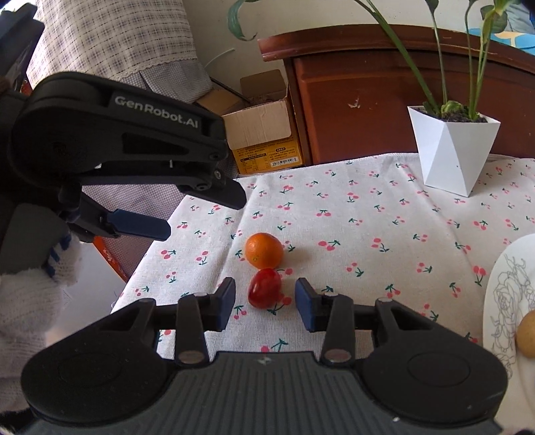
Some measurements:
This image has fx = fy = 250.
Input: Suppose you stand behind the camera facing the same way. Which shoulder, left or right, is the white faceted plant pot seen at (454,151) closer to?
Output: Right
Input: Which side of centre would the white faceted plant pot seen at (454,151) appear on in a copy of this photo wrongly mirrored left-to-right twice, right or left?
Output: Right
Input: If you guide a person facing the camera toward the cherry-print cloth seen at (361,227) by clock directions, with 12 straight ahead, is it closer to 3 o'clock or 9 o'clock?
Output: 9 o'clock
